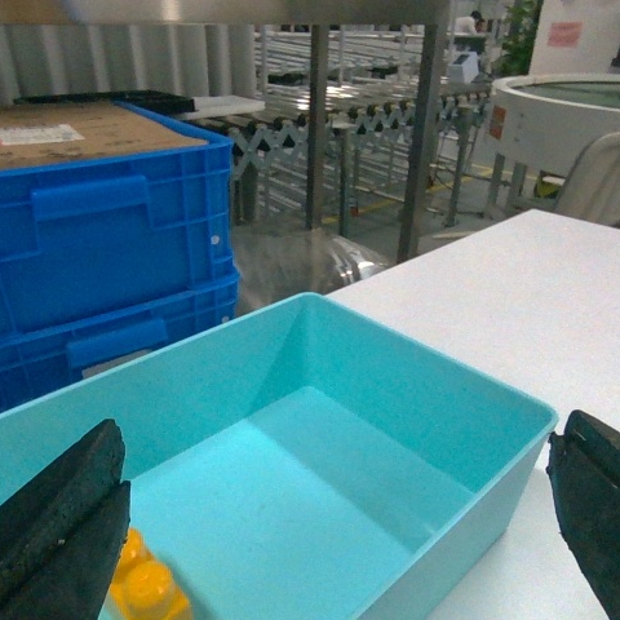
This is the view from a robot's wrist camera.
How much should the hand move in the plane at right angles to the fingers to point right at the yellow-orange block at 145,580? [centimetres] Left by 8.5 cm / down by 18.1 cm.
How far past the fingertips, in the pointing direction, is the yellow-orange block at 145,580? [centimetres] 9.0 cm.
